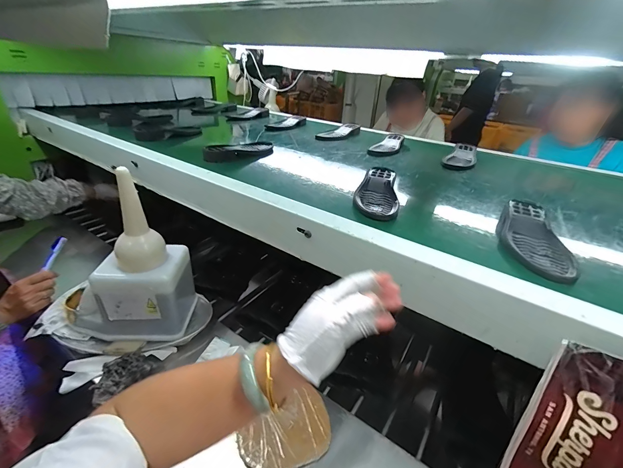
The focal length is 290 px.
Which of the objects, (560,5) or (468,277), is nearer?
(468,277)

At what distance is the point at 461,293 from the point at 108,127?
128.5 centimetres

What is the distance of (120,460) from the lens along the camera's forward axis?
256mm

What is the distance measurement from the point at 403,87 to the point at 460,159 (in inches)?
35.87

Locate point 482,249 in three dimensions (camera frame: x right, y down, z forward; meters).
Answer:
(0.251, 0.023, 0.430)

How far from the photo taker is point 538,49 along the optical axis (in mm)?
907

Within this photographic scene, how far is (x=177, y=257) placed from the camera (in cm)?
60.7

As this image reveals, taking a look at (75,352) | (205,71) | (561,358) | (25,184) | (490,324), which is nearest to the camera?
(561,358)

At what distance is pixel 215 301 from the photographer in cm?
80.7

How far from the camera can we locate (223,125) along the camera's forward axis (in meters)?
1.710

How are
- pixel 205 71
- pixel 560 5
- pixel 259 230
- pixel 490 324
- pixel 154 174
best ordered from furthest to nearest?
pixel 205 71 → pixel 560 5 → pixel 154 174 → pixel 259 230 → pixel 490 324

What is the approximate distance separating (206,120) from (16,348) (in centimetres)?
124.0

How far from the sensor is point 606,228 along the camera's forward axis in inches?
20.05

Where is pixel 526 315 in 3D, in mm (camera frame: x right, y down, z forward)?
(238, 90, 323)

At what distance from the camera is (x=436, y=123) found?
1.565m

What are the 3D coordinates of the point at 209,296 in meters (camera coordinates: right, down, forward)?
(-0.279, 0.170, 0.804)

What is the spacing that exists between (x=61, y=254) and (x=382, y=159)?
1.208 m

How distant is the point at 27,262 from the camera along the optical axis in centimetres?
101.4

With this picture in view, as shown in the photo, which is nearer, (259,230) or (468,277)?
(468,277)

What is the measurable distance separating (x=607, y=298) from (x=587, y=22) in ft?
3.087

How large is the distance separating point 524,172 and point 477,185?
197 millimetres

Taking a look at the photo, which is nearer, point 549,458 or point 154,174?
point 549,458

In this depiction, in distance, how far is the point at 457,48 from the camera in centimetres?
96.7
